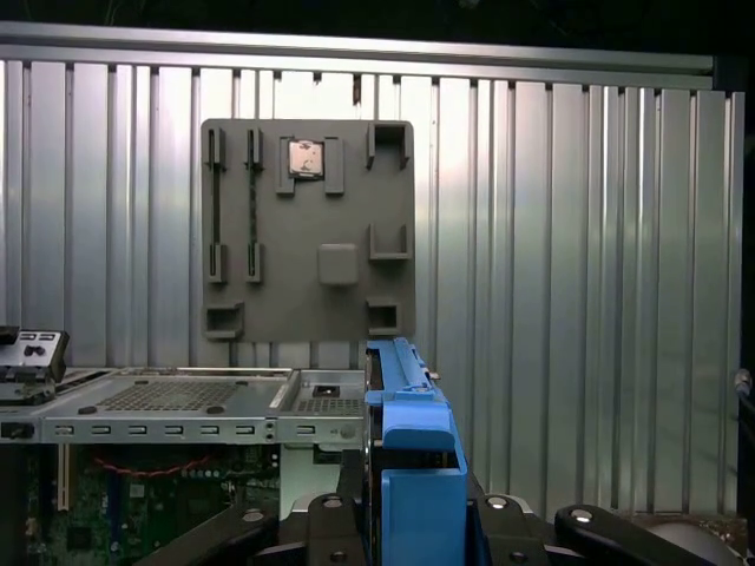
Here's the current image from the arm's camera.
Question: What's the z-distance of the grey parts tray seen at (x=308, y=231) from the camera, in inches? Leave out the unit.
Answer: 17.9

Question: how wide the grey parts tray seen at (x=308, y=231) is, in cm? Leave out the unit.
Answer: 19.9

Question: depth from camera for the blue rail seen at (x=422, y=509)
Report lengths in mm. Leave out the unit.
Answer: 113

